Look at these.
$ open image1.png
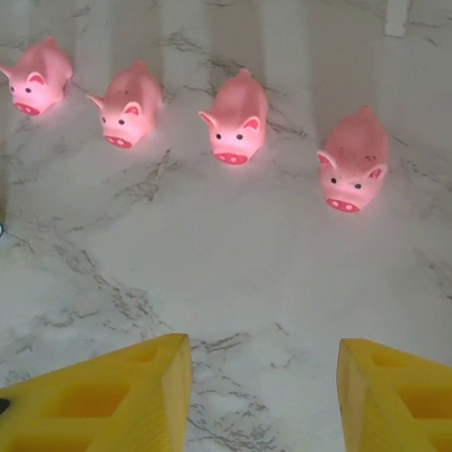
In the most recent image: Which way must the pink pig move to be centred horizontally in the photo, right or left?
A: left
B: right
A

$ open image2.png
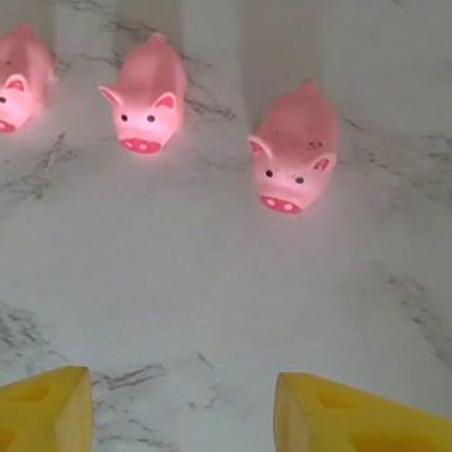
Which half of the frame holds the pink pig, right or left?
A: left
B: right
B

